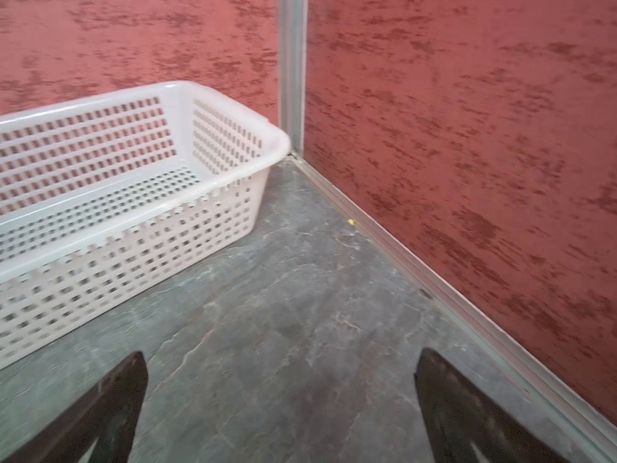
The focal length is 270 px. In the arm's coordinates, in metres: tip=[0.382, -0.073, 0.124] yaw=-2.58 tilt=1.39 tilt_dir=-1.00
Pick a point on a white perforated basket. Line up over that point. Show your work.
White perforated basket: at (55, 206)
Spot straight below the gripper: below the image
Error right in the image ≈ -0.276 m
Error up in the image ≈ 0.237 m
Image right, in the arm's axes = (cos(yaw), sin(yaw)) = (cos(-2.58), sin(-2.58)) = (-0.846, -0.533)
Image up, in the arm's axes = (-sin(yaw), cos(yaw)) = (0.533, -0.846)
Move = error right · image right + error up · image up = -0.276 · (-0.846, -0.533) + 0.237 · (0.533, -0.846) = (0.360, -0.053) m
Goal = tip + move = (0.382, -0.073) + (0.360, -0.053) = (0.742, -0.126) m
Distance to move = √(0.360² + (-0.053)²) = 0.364 m
Lined up already (within 0.02 m)? 0.364 ≥ 0.02, so no
